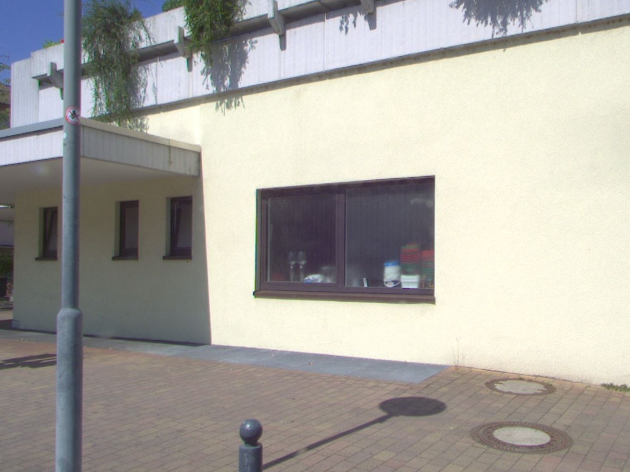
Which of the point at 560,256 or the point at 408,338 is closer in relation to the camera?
the point at 560,256

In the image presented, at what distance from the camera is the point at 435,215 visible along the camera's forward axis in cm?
690

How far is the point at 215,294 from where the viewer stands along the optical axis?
9.07 meters

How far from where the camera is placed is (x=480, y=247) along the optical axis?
21.5 feet

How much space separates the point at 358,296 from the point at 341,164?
1.77 m

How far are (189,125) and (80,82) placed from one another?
672 centimetres

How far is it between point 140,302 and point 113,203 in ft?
6.10

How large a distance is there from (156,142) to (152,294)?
2.64 meters

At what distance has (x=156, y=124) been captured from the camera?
10.1 m

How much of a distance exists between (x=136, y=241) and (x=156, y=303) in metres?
1.21

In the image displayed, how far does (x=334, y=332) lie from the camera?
7.71m

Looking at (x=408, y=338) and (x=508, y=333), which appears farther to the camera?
(x=408, y=338)

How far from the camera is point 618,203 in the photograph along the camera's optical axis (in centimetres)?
571

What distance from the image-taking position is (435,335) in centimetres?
684

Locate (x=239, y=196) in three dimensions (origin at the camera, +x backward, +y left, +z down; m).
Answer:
(-8.89, 1.15, -0.59)

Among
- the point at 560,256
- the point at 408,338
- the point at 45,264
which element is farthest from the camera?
the point at 45,264

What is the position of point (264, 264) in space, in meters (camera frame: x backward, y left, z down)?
(-8.59, 0.75, 0.41)

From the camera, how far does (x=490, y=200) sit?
257 inches

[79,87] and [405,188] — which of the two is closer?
[79,87]

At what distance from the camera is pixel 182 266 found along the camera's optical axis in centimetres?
951

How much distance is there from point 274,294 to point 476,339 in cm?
312

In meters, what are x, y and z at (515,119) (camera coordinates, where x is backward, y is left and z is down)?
(-6.39, -2.38, -1.34)

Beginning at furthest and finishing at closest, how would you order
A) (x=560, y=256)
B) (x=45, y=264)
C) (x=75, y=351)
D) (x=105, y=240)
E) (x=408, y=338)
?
(x=45, y=264) → (x=105, y=240) → (x=75, y=351) → (x=408, y=338) → (x=560, y=256)
